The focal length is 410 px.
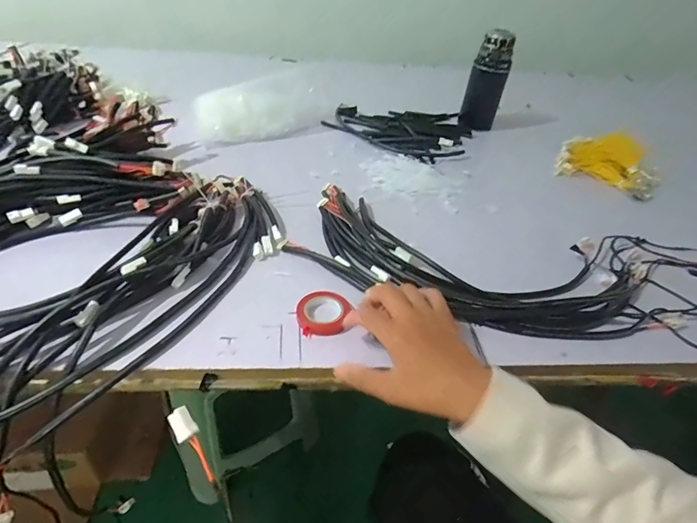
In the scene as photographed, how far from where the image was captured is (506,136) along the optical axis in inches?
33.15

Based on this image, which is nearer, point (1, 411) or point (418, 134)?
point (1, 411)

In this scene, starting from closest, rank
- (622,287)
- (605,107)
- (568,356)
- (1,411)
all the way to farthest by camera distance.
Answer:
(1,411) → (568,356) → (622,287) → (605,107)

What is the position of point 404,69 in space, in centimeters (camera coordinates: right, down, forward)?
(19.6, -67.9, 144.2)

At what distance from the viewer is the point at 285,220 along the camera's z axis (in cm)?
61.2

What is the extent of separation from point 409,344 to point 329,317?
0.410 ft

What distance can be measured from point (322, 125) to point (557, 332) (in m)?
0.658

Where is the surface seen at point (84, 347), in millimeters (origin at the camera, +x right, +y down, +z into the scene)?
(-253, 83, 391)

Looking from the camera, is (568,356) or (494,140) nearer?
(568,356)

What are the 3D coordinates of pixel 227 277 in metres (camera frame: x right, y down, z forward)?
(-0.149, 0.019, 0.502)

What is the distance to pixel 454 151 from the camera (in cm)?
83.9

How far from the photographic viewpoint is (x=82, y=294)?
0.420m

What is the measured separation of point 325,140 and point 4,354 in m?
0.638

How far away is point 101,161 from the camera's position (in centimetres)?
57.2

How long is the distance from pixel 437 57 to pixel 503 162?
638mm

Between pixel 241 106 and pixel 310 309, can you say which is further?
pixel 241 106

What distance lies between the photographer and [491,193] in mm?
935

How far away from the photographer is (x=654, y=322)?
478 mm

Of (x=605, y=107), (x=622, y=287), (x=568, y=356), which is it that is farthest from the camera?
(x=605, y=107)

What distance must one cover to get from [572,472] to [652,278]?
1.192ft

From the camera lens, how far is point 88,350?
0.392 m

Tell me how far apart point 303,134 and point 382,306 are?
1.919ft

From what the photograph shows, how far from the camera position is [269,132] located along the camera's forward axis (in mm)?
798
